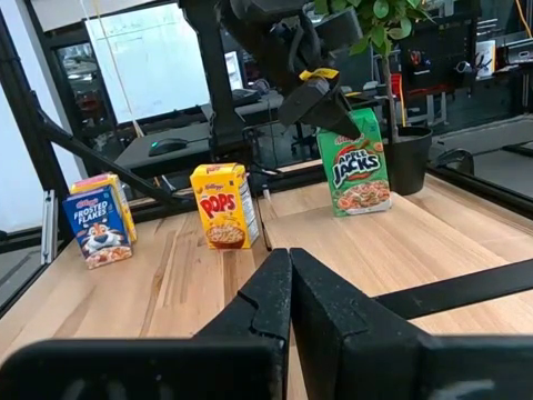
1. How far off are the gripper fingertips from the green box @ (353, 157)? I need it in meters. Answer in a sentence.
The straight-line distance between the gripper tips and the green box @ (353, 157) is 0.375 meters.
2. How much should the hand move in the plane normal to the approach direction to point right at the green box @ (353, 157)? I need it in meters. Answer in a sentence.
To center the green box @ (353, 157) on the tool axis, the gripper moves 0.106 meters to the right and 0.054 meters down.
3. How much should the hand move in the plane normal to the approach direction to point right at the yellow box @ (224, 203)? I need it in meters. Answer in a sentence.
In the end effector's frame, pointing the fingers straight at the yellow box @ (224, 203) calls for a shift of 0.066 meters to the left and 0.138 meters down.
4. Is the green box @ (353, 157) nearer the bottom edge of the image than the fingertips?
No.
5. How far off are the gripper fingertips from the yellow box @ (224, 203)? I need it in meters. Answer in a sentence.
The straight-line distance between the gripper tips and the yellow box @ (224, 203) is 0.434 meters.
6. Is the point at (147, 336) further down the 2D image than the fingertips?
Yes.
